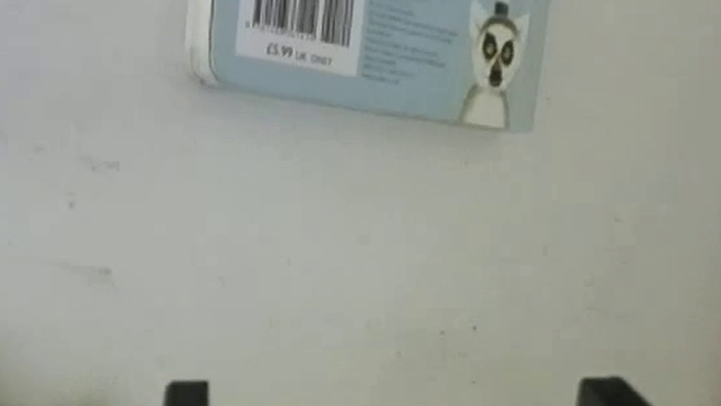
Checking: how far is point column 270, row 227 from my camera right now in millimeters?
Roughly 315 mm from the viewpoint.
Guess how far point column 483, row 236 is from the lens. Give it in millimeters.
Its depth is about 397 mm.
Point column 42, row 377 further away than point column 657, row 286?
No.
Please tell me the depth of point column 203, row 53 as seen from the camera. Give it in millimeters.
Maybe 278 mm.
